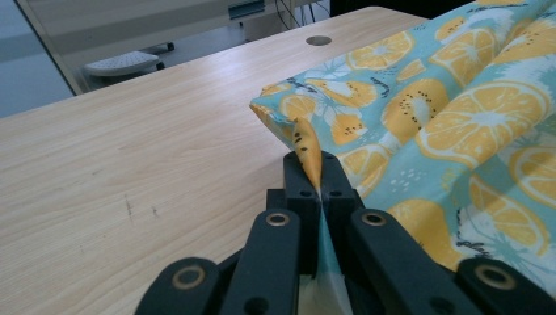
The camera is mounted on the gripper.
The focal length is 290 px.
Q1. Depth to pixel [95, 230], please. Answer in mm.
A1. 253 millimeters

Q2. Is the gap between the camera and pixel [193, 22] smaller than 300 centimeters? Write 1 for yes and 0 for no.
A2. 1

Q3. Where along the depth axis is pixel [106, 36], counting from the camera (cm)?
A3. 121.4 centimeters

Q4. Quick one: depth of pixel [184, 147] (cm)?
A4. 33.2 centimeters

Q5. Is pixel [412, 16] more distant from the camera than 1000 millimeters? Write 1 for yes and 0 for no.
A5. 0

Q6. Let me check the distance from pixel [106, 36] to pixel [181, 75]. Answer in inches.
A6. 40.0 inches

